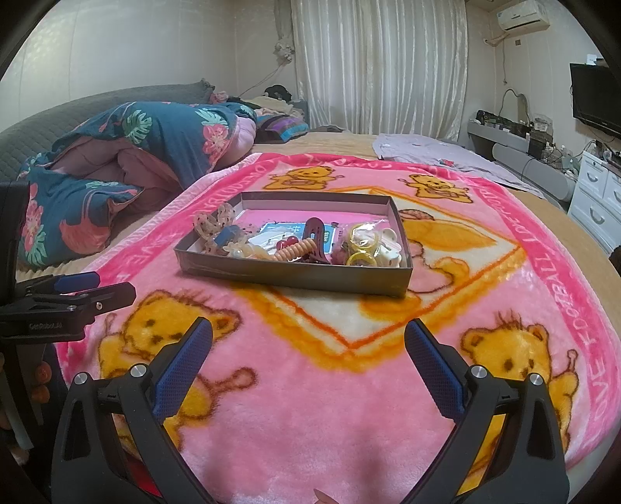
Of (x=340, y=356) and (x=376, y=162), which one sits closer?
(x=340, y=356)

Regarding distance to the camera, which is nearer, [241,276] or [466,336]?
[466,336]

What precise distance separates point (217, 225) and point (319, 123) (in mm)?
2667

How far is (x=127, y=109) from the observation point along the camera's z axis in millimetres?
403

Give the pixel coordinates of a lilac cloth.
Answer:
(446,155)

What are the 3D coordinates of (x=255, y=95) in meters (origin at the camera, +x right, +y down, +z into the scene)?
(-0.636, -1.943, 2.390)

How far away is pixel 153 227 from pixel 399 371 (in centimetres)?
53.5

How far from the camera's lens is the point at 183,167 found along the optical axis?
1.791ft

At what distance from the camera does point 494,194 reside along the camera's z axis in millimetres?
539

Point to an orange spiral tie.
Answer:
[297,250]

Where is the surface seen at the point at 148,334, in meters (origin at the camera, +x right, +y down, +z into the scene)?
(-0.176, 0.088, 0.208)

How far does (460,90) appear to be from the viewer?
1.860 m

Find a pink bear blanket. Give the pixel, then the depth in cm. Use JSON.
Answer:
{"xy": [310, 387], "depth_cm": 17.0}

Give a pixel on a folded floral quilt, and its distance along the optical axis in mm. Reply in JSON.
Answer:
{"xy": [128, 155], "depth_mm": 504}

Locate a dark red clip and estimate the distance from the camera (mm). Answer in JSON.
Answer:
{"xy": [314, 228], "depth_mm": 341}

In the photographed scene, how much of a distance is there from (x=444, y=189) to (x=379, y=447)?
639 millimetres

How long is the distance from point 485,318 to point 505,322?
2.8cm

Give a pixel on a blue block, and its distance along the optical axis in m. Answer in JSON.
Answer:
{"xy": [227, 234], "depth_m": 0.311}

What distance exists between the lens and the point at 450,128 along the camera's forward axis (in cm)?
219.4

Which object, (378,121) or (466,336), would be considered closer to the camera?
(466,336)

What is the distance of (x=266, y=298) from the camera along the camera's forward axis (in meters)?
0.262

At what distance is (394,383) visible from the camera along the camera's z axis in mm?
166

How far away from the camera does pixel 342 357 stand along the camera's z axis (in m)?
0.194
